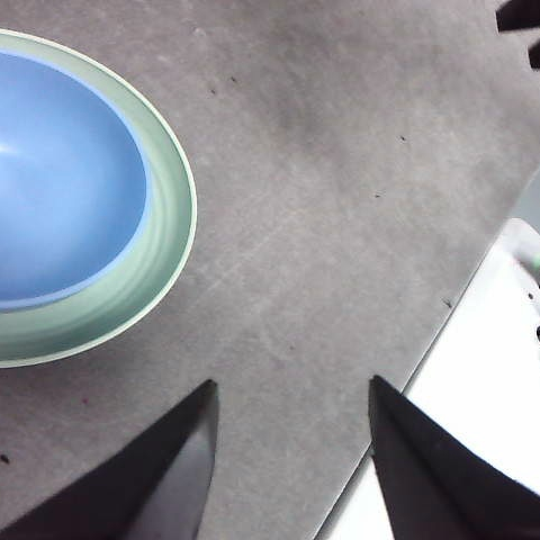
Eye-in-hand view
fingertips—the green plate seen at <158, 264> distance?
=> 18.0 cm
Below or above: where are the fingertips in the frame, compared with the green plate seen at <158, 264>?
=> below
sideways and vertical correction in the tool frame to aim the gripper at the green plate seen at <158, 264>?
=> 7.7 cm left and 2.5 cm down
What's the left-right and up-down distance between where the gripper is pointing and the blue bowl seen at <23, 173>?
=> 15.4 cm left and 2.1 cm up
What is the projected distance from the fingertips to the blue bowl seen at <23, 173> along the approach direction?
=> 18.5 cm
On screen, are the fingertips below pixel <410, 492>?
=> no
